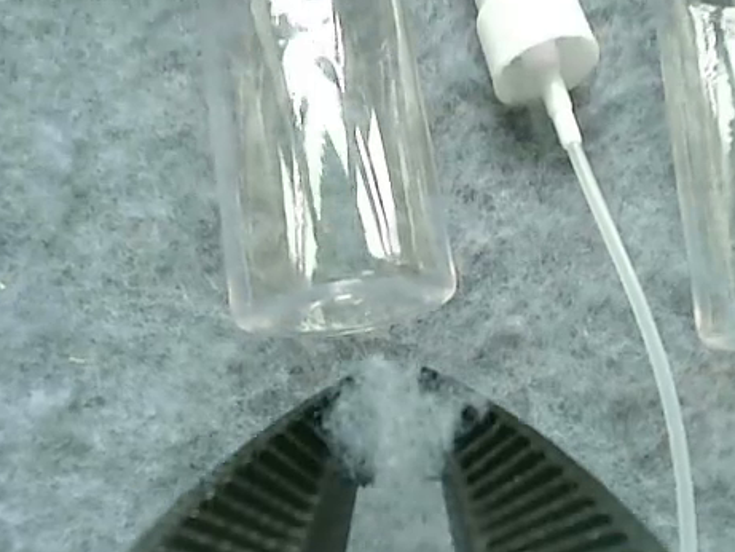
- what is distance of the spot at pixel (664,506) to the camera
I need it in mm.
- That's 138 mm.
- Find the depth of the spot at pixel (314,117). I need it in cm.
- 13.6 cm from the camera.
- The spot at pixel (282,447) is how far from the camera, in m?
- 0.112 m, roughly.
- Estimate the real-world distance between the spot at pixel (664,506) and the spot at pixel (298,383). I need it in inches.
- About 3.0 in apart.
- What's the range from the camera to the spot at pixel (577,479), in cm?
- 9.8 cm or so.
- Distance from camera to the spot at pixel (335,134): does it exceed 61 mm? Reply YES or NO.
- YES
